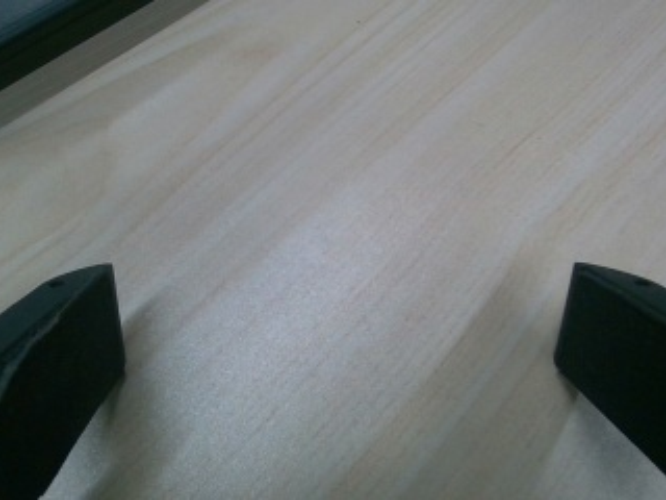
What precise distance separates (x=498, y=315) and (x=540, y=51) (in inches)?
4.44

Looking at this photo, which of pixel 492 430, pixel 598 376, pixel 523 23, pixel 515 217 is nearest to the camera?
pixel 598 376

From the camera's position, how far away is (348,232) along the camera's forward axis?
14.0 centimetres

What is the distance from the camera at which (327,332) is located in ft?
0.411

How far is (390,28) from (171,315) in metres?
0.143

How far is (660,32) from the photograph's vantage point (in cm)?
18.9

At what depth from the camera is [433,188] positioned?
0.148 m

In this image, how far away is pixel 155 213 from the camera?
0.472ft

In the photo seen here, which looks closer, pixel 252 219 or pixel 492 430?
pixel 492 430

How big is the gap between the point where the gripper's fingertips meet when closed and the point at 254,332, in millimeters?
30

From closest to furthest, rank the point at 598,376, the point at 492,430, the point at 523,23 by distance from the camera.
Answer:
the point at 598,376, the point at 492,430, the point at 523,23

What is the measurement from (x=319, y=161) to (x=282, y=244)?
0.111ft

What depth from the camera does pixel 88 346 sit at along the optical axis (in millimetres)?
76

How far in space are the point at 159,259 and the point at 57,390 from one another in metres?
0.070

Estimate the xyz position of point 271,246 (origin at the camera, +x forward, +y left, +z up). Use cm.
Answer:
(14.0, 1.9, 0.1)

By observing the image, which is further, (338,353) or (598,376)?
(338,353)

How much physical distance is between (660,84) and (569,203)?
7.0cm

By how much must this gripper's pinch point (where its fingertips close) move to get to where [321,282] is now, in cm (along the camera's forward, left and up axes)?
(2.1, 0.3, -0.2)

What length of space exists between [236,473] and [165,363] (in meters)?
0.033

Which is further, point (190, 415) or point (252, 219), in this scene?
point (252, 219)

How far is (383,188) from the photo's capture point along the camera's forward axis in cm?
14.8

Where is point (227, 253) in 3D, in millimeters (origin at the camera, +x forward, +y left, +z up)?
(139, 33, -1)

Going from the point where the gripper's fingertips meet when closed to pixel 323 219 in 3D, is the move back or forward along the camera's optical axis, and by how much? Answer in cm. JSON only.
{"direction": "forward", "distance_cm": 3.0}

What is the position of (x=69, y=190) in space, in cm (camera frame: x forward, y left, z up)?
(14.6, 9.0, 2.0)

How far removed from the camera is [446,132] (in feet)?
0.522

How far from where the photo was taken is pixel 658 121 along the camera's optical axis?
166 mm

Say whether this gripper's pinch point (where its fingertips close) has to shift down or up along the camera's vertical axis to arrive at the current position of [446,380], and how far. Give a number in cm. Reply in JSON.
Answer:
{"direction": "down", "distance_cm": 2.6}
